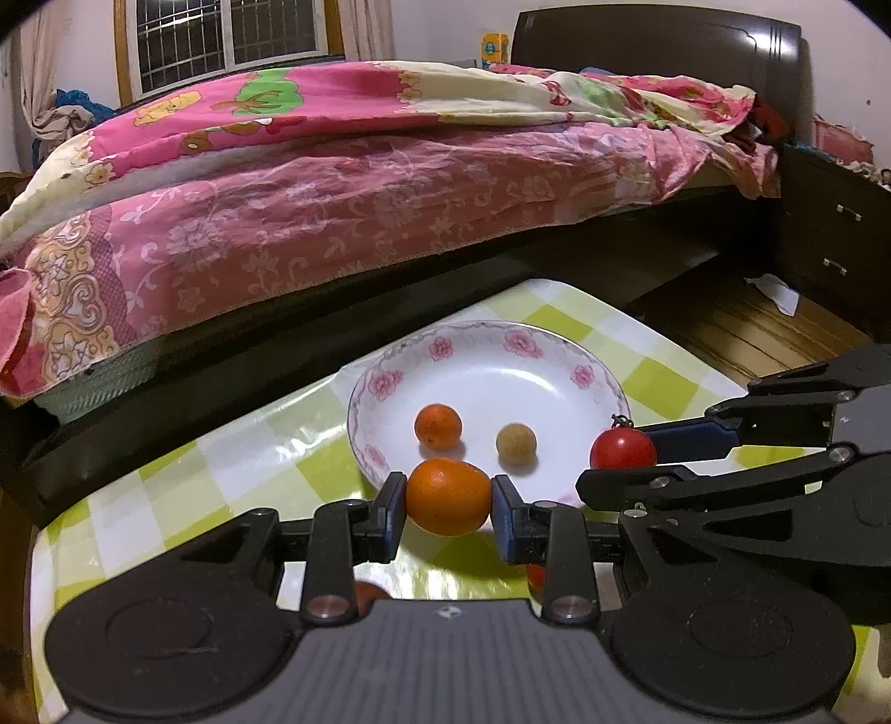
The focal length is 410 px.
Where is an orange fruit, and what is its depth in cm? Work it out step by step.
Location: (446, 493)
Endpoints: (448, 459), (448, 536)
Span in pixels = 536 - 459 = 77 px
Physical span ≈ 2.8 cm
Depth = focal length × physical span / span in pixels = 410 × 2.8 / 77 = 14.9 cm
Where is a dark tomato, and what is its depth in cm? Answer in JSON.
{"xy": [620, 446], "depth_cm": 15.7}
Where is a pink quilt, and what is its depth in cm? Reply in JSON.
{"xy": [199, 240], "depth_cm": 23.8}
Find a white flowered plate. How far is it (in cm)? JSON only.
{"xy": [499, 373], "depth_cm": 31.5}
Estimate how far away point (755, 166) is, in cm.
73.3
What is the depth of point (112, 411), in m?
0.23
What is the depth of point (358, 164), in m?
0.30
